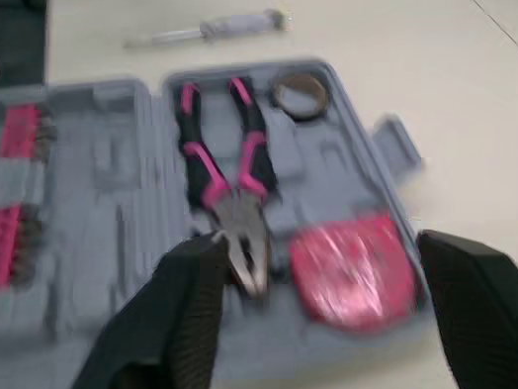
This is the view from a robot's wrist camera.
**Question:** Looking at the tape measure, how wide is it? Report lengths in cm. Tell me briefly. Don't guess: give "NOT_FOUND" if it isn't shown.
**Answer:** Somewhere near 5.7 cm.

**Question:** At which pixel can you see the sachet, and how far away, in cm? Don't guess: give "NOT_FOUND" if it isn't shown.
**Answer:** NOT_FOUND

